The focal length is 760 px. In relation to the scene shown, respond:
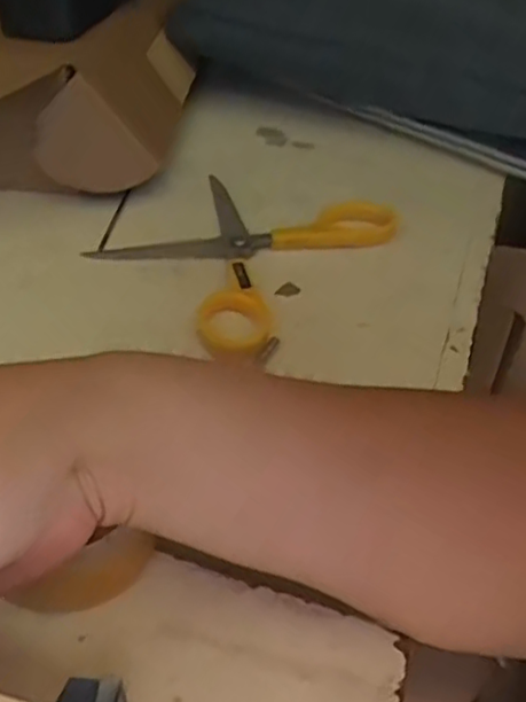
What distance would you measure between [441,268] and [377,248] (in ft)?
0.13

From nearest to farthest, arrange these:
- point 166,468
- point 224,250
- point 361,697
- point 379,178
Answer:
point 166,468 → point 361,697 → point 224,250 → point 379,178

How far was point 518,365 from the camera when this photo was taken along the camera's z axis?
2.846 ft

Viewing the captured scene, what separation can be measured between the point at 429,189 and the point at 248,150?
0.428 ft

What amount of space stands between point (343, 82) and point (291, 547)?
0.39 m

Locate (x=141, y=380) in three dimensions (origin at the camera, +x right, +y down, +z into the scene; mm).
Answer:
(-36, 9, 223)

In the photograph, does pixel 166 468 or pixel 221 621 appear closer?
pixel 166 468

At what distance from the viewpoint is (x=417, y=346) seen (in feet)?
1.36

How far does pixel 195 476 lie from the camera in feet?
0.75

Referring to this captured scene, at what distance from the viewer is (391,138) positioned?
0.54 meters

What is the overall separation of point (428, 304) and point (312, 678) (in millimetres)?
235

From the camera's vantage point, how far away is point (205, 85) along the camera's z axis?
0.61m

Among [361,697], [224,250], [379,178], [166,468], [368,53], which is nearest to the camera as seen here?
[166,468]

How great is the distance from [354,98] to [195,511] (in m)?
0.39

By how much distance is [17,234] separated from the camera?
1.481 ft

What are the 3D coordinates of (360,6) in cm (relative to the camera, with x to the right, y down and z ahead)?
(6.1, -21.7, 48.2)

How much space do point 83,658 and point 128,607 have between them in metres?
0.02

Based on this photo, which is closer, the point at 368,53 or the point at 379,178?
the point at 368,53

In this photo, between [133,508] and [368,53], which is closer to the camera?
[133,508]

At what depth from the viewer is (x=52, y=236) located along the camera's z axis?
45.1 centimetres

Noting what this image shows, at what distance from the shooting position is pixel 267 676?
26.4cm

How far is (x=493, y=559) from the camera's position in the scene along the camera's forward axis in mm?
264

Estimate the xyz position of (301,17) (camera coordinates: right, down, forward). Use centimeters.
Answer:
(2.7, -23.2, 53.1)
